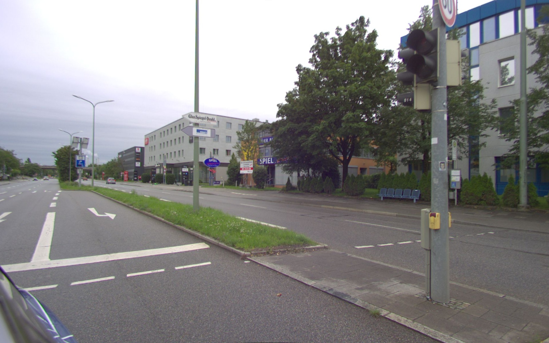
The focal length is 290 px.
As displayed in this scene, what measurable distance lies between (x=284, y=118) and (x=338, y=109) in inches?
200

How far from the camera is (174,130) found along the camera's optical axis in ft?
238

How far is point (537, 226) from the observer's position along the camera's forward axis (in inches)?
389

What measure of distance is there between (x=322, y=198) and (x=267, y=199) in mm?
4223

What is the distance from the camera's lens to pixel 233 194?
98.4ft

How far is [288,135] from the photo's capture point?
23522mm

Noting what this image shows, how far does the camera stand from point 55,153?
62037 mm

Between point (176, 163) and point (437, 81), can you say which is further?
point (176, 163)

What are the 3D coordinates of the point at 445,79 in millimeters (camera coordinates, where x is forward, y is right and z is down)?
(3415, 2103, -1054)

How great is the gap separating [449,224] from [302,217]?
5553 mm

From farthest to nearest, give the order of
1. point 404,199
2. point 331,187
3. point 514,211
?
point 331,187, point 404,199, point 514,211

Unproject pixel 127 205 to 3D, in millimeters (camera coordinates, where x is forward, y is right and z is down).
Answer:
(13976, -6973, 1662)

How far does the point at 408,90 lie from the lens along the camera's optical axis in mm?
3662

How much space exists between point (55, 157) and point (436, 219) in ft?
240

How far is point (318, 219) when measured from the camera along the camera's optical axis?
453 inches

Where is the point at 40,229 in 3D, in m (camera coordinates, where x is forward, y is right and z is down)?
(8.30, -6.68, 1.67)

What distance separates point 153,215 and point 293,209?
24.3 ft

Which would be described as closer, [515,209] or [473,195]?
[515,209]

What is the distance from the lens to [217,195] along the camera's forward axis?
2914 centimetres

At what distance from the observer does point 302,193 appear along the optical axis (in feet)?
85.0

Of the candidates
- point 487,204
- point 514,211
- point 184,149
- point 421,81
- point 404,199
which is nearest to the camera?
point 421,81

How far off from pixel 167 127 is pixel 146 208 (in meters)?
70.9

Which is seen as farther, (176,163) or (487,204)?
(176,163)
